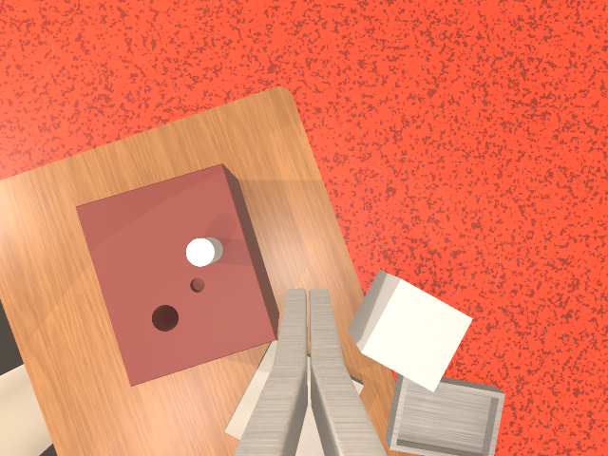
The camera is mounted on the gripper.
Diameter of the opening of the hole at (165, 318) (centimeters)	1.4 cm
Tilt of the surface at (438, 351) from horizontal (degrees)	0°
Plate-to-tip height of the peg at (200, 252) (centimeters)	2.2 cm
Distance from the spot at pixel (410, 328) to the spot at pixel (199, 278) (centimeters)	12.6 cm
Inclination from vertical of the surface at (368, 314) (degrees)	0°
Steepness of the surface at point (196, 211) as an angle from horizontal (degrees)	0°
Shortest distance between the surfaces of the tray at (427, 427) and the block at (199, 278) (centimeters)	9.6 cm
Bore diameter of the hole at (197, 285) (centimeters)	0.8 cm
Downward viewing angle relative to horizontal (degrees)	87°
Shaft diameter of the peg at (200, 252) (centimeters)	1.3 cm
